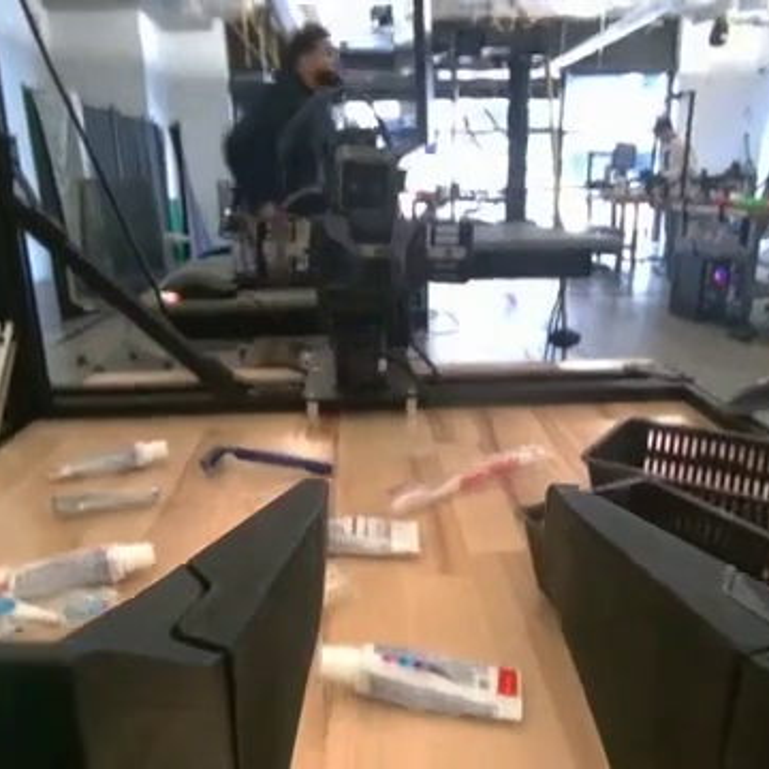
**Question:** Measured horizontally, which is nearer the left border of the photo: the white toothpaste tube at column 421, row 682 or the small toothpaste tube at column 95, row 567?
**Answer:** The small toothpaste tube.

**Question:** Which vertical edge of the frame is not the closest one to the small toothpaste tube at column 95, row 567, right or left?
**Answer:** Right.

